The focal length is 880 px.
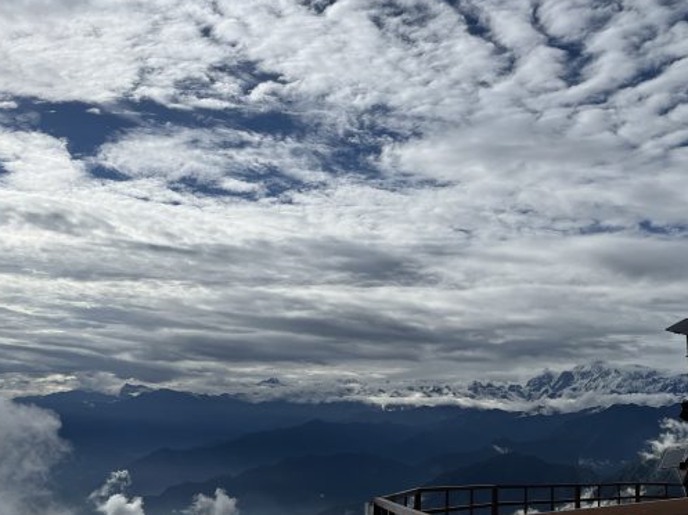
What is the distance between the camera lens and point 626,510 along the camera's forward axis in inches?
180

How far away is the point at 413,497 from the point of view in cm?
1230

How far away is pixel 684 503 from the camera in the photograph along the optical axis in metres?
3.92

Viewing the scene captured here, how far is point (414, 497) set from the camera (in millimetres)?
12008
